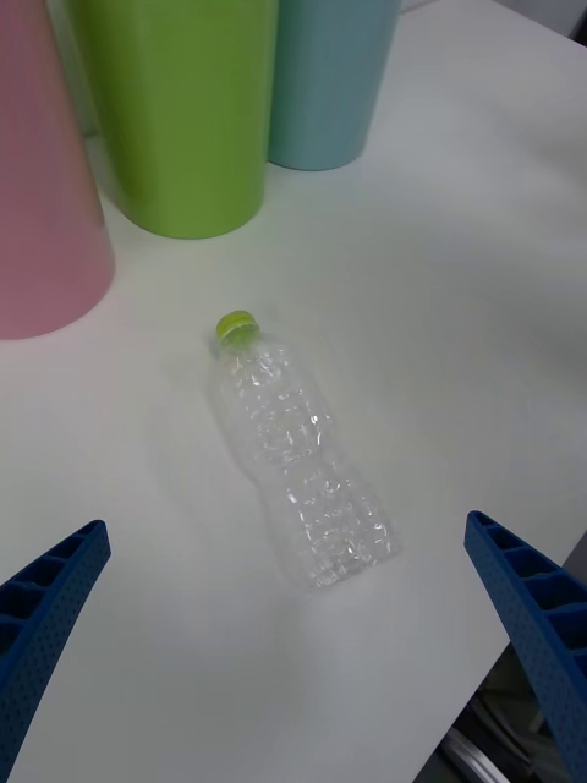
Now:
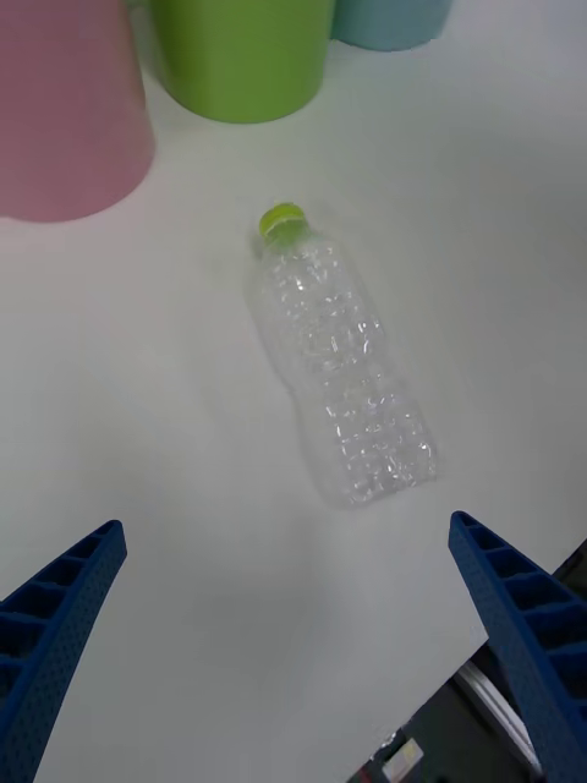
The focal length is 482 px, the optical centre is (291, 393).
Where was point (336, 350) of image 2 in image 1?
[292, 443]
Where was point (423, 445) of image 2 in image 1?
[379, 526]
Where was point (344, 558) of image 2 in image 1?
[315, 643]
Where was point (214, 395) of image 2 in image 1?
[182, 494]
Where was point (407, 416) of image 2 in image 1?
[363, 499]
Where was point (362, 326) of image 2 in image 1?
[314, 419]
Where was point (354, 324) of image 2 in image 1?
[306, 418]
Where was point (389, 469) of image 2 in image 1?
[350, 551]
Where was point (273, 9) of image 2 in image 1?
[216, 152]
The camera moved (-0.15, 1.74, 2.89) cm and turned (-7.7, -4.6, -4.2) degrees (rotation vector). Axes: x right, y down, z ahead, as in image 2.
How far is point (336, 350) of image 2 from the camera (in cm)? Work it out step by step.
In image 1: (292, 443)
Lens distortion: small
Corrected for the turn = (292, 443) rotated by (7.7, 4.6, 4.2) degrees = (329, 379)
Parallax in y = 379 - 350 = 29 px
Pixels from centre = 379 - 393 = -14 px
Depth = (focal length × move down - pixels from centre × move ahead) / parallax = (482 × 1.74 - (-14) × 2.89) / 29 = (838.68 - (-40.46)) / 29 = 879.14 / 29 = 30.3 cm
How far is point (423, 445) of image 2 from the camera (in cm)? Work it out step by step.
In image 1: (379, 526)
Lens distortion: small
Corrected for the turn = (379, 526) rotated by (7.7, 4.6, 4.2) degrees = (409, 467)
Parallax in y = 467 - 445 = 22 px
Pixels from centre = 467 - 393 = 74 px
Depth = (focal length × move down - pixels from centre × move ahead) / parallax = (482 × 1.74 - 74 × 2.89) / 22 = (838.68 - 213.86) / 22 = 624.82 / 22 = 28.4 cm
